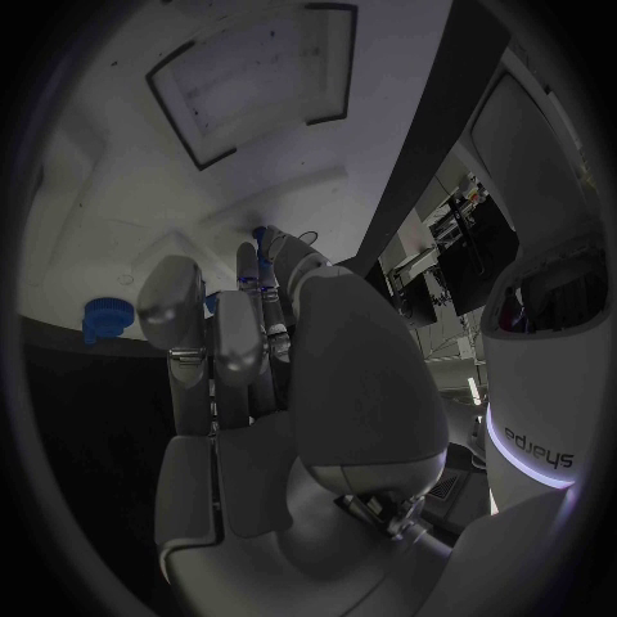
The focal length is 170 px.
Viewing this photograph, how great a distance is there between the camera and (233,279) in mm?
177

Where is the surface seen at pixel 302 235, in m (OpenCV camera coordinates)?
(-0.001, -0.053, 0.155)

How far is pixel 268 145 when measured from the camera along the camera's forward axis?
0.247 ft

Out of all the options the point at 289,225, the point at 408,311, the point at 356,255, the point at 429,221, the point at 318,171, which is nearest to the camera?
the point at 318,171

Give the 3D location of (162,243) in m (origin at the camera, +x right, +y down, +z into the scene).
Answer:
(-0.097, -0.035, 0.093)

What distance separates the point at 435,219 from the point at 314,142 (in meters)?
1.147

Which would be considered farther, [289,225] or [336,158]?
[289,225]

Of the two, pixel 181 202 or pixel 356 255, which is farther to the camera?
pixel 356 255

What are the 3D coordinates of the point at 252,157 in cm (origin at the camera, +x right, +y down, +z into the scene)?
(-2.8, -6.5, 7.8)

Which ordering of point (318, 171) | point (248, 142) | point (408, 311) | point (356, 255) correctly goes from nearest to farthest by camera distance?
point (248, 142) → point (318, 171) → point (356, 255) → point (408, 311)

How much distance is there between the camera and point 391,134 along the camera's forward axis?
0.287 ft

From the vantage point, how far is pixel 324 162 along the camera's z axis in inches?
3.80

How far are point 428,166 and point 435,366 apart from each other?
4338mm

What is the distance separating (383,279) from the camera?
1337 millimetres

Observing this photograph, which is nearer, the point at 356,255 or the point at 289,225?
the point at 289,225

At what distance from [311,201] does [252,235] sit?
0.050 meters

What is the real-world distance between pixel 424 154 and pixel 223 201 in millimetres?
172

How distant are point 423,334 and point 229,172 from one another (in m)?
4.552

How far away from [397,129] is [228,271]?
17.3 cm

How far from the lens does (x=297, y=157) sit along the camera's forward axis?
3.45 inches

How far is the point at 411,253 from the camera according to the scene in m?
1.236

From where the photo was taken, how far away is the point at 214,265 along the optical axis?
0.466 feet

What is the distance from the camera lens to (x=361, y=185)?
0.128 m
